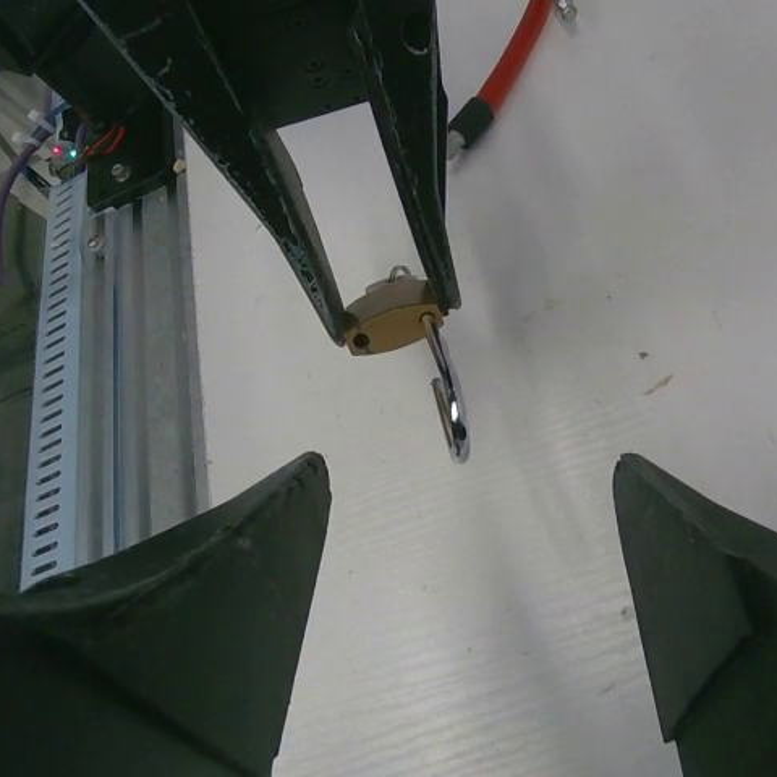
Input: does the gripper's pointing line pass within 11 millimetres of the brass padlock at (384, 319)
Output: no
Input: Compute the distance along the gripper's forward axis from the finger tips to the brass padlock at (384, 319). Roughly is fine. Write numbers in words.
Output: fifty-five millimetres
